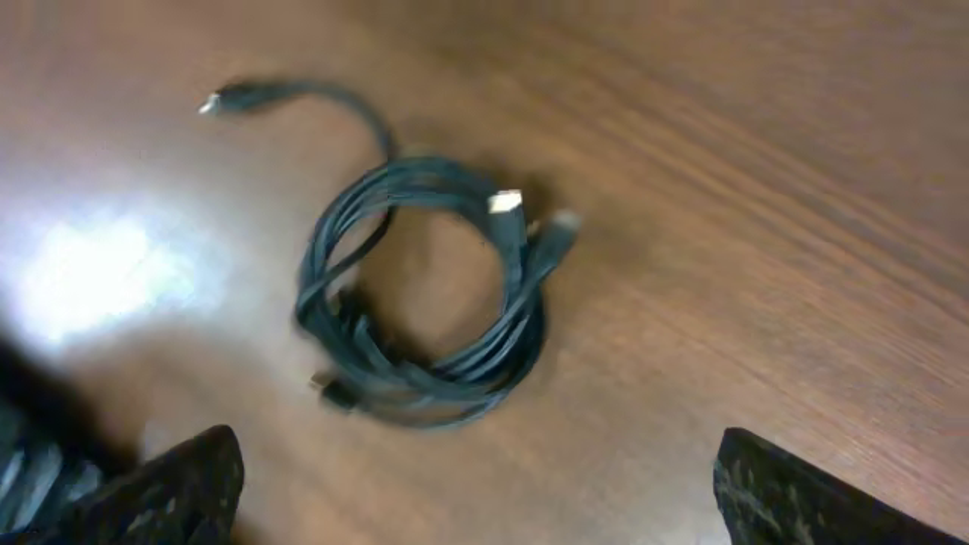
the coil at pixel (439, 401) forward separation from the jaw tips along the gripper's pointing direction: 14.5 cm
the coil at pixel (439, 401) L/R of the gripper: left
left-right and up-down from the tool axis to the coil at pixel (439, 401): 2.3 cm left; 10.8 cm down
